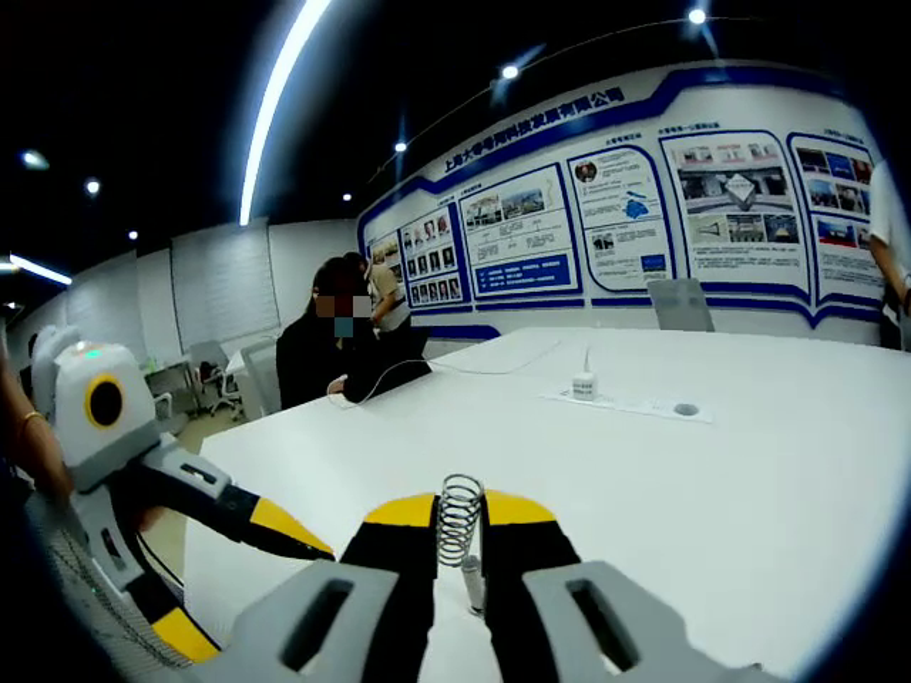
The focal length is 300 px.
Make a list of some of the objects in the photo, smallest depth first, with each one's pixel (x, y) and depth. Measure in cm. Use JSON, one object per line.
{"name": "silver metal cylinder", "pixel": [473, 578], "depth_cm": 13.2}
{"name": "gray office chair", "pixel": [259, 357], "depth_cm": 108.5}
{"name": "gray office chair", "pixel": [678, 303], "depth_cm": 109.3}
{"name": "white window blind", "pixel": [222, 279], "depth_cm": 329.4}

